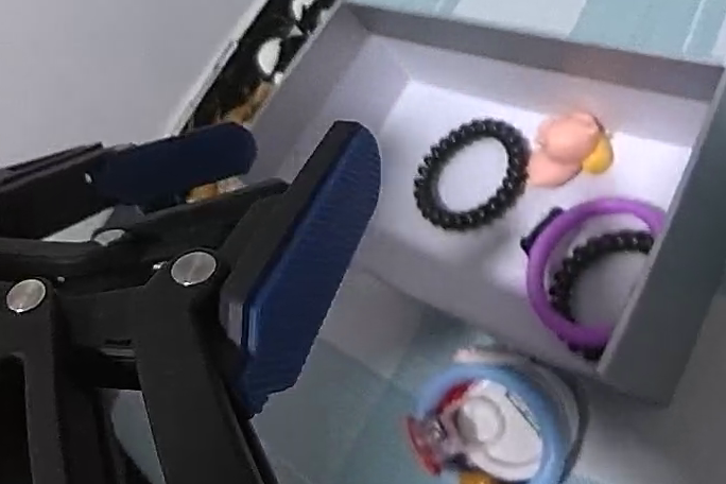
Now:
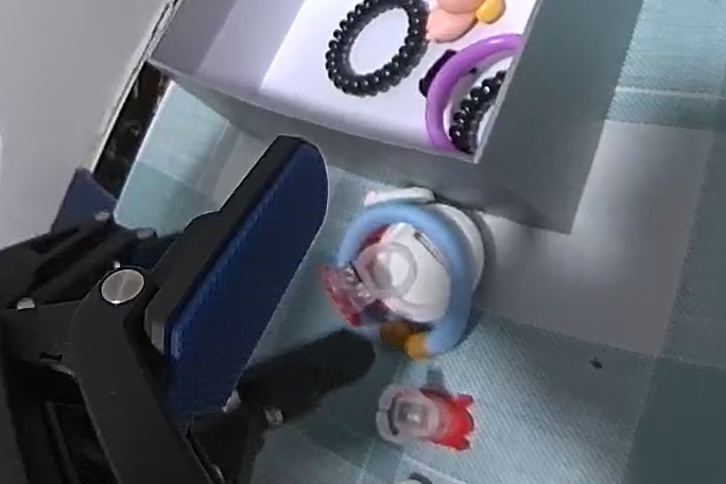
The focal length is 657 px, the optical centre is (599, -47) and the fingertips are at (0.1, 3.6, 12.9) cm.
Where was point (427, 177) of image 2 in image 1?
[523, 341]
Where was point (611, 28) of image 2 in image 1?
out of view
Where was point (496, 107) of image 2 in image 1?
[615, 293]
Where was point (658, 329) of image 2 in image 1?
out of view
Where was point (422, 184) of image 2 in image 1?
[519, 349]
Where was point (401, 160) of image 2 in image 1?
[496, 318]
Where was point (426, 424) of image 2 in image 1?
out of view
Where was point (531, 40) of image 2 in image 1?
[666, 241]
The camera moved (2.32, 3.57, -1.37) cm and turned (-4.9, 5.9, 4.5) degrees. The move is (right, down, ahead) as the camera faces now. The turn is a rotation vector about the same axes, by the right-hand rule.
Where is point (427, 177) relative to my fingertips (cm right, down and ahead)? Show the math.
Match in image 1: (523, 341)
Lens distortion: too large to triangulate
Depth ≈ 18.2 cm
Right of the camera ≈ -5.1 cm
Down from the camera ≈ 6.7 cm
Offset = (right, down, depth) - fingertips = (-5.1, 6.7, 18.2) - (0.1, 3.6, 12.9) = (-5.2, 3.1, 5.3) cm
Between the fingers? no
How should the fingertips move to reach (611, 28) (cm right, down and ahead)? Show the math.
Match in image 1: out of view, so can't triangulate
Depth ≈ 21.9 cm
Right of the camera = (x - centre x) · depth / focal length = (611 - 599) · 21.9 / 657 = 0.4 cm
Down from the camera = (y - centre y) · depth / focal length = (28 - (-47)) · 21.9 / 657 = 2.5 cm
Offset = (right, down, depth) - fingertips = (0.4, 2.5, 21.9) - (0.1, 3.6, 12.9) = (0.3, -1.1, 9.0) cm
Between the fingers? no
